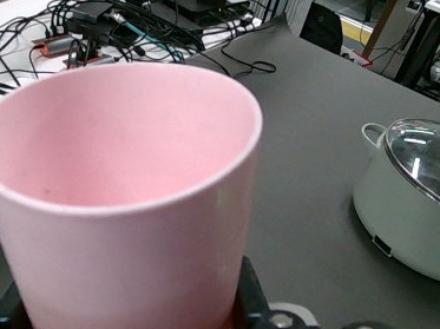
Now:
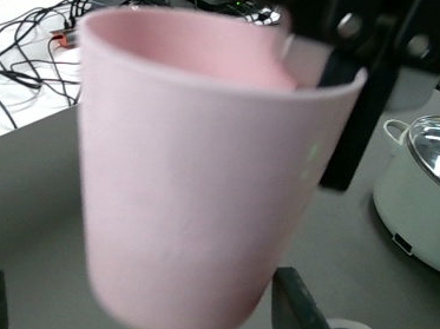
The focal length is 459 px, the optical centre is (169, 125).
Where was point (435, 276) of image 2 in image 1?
[414, 277]
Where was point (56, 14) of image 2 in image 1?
[37, 23]
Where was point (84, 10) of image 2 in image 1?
[65, 19]
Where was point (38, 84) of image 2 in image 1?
hidden
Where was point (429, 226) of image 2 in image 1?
[407, 228]
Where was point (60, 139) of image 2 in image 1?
hidden
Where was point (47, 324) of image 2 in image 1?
out of view
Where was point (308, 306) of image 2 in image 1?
on the gripper
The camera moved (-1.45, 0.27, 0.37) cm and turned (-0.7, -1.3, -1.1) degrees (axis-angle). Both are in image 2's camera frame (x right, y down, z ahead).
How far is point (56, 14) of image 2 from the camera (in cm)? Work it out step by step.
In image 1: (37, 23)
Lens distortion: small
With the camera's turn undone = (37, 23) rotated by (0.7, 1.3, 1.1) degrees = (50, 15)
Parallax in x = 50 - 56 = -6 px, too small to triangulate
Estimated depth ≈ 107.4 cm
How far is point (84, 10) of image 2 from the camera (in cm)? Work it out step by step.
In image 1: (65, 19)
Lens distortion: small
With the camera's turn undone = (65, 19) rotated by (0.7, 1.3, 1.1) degrees = (78, 12)
Parallax in x = 78 - 84 = -6 px, too small to triangulate
Estimated depth ≈ 103.8 cm
